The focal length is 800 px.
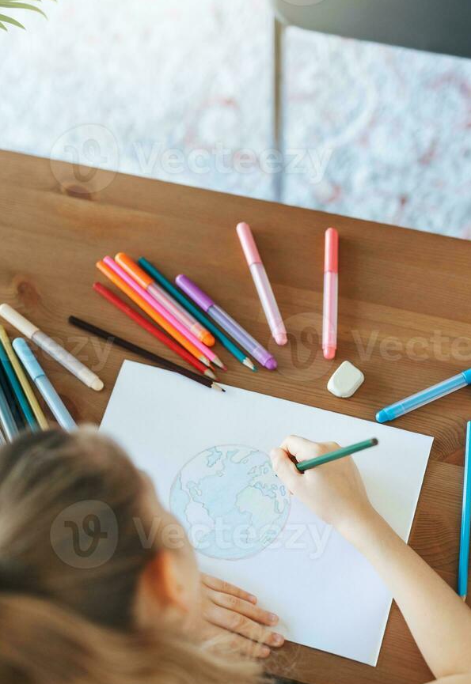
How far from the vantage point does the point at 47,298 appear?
902 mm

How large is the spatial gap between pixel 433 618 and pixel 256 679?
171 millimetres

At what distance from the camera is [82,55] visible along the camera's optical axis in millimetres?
1784

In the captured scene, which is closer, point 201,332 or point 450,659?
point 450,659

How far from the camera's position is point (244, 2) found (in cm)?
182

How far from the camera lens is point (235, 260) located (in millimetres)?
909

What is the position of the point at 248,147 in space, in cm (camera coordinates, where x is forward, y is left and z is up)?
(164, -3, 40)

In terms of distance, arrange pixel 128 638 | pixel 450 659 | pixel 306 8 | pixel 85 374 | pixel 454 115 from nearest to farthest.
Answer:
pixel 128 638 < pixel 450 659 < pixel 85 374 < pixel 306 8 < pixel 454 115

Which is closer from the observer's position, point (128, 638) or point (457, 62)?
point (128, 638)

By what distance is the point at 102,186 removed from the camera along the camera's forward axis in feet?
3.12

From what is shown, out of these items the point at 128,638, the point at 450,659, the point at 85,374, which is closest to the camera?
the point at 128,638

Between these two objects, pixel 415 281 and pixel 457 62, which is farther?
pixel 457 62

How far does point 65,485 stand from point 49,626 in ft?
0.33

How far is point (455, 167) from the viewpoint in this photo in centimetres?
162

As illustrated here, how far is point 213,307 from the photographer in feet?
2.88

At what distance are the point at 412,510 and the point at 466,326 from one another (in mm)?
212

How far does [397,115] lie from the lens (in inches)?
65.2

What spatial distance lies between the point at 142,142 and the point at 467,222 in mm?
662

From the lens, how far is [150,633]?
0.60 m

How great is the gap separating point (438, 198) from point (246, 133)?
413mm

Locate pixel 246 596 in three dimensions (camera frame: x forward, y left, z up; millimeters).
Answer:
(763, -11, -245)

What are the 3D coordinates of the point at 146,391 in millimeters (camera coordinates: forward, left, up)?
(858, 95, -54)

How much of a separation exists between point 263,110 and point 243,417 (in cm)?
102
